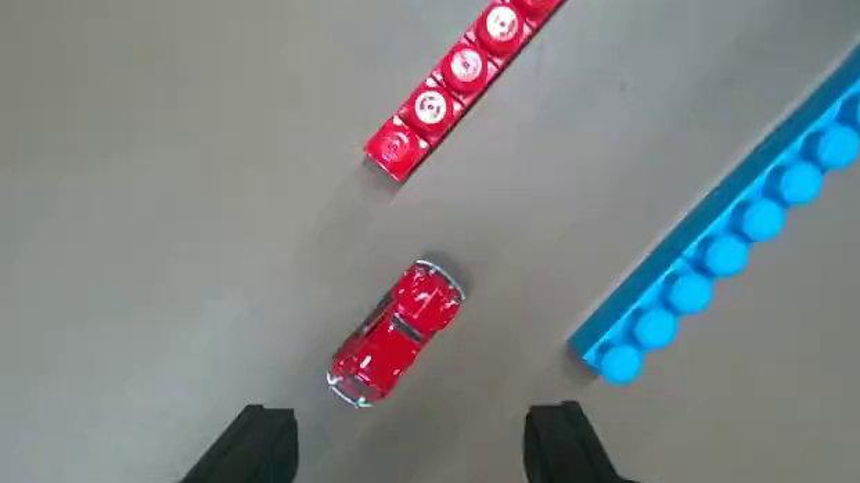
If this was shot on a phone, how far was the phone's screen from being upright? 81°
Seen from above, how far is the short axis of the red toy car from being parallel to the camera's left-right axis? 38°
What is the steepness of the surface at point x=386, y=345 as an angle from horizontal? 2°
